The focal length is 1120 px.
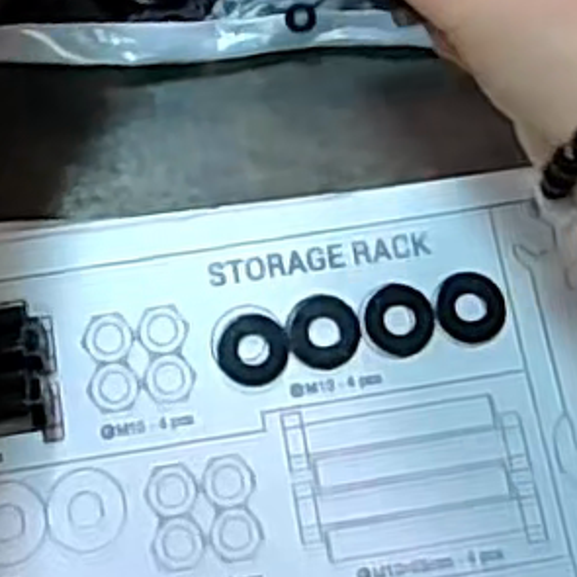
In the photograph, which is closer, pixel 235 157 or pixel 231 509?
pixel 231 509

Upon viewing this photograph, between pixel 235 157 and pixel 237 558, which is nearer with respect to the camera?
pixel 237 558

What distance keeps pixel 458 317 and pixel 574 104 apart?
0.343 ft

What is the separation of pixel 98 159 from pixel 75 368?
0.084m

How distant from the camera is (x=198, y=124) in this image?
422 millimetres

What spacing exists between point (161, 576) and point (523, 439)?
0.127 metres

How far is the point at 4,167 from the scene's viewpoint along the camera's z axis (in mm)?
415

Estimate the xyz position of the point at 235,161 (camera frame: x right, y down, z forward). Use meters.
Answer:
(-0.020, -0.048, 0.418)

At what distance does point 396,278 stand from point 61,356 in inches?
4.63

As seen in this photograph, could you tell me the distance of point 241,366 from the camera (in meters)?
0.384

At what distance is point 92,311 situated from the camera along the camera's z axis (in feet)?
1.266

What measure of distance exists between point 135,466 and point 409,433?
0.300 ft

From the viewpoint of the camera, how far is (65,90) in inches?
16.63

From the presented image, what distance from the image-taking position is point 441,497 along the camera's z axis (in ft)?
1.234

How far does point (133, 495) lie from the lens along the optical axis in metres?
0.372

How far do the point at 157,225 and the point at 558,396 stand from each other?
0.150 meters

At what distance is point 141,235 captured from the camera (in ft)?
1.299

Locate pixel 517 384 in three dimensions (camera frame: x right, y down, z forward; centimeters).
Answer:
(7.7, 3.2, 38.6)

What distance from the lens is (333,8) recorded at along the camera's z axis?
0.416 meters

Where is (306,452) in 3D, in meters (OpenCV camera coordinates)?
(0.006, 0.054, 0.378)
